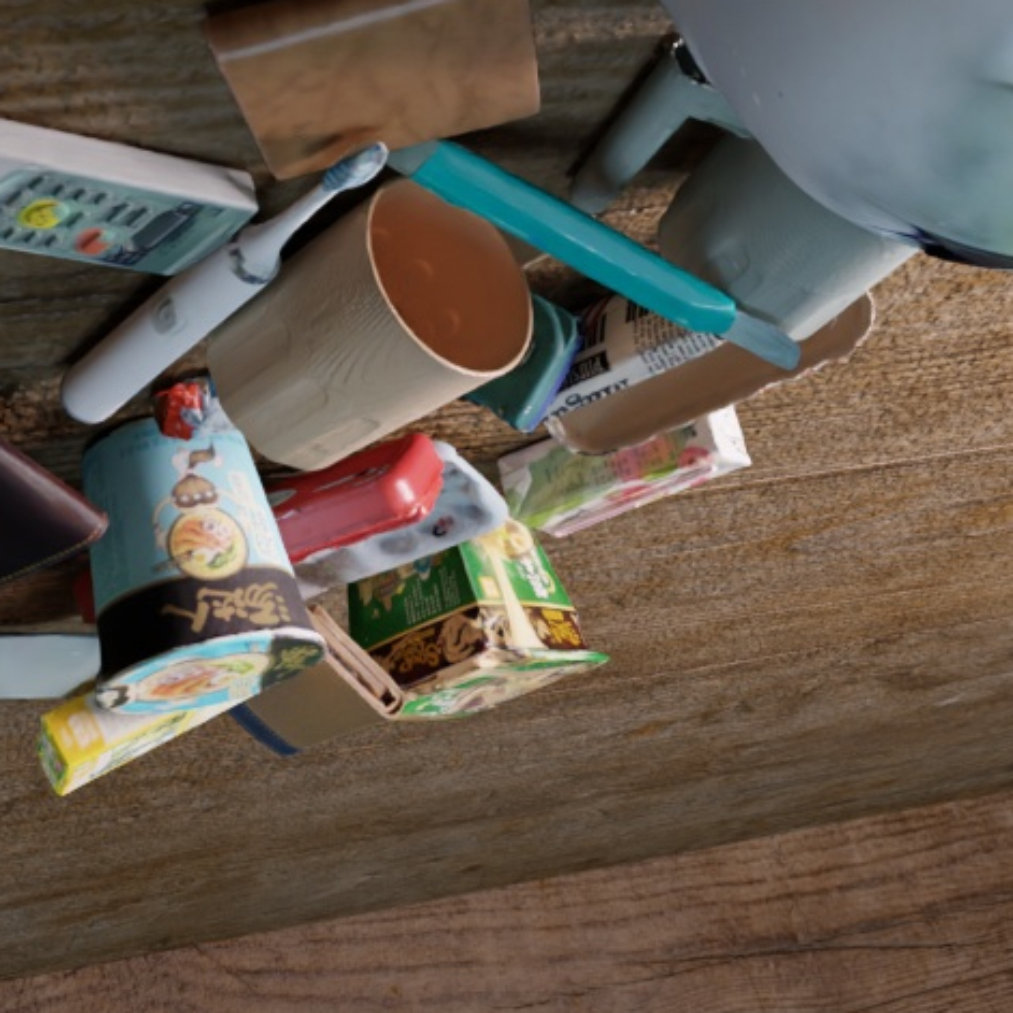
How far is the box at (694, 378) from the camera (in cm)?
87.6
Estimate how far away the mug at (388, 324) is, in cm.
78.4
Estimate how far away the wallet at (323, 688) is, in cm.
110.6
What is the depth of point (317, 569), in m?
1.00
